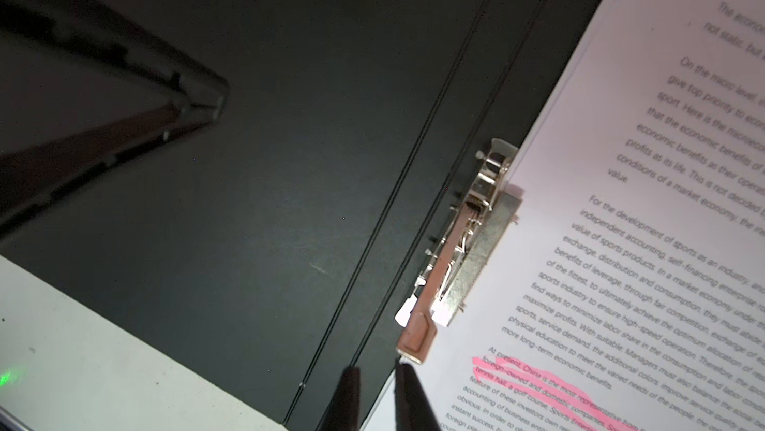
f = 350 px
Q: Please report the distance between the fingertips and the metal clip at pixel 473,247.
Options: 0.09 meters | 0.18 meters
A: 0.09 meters
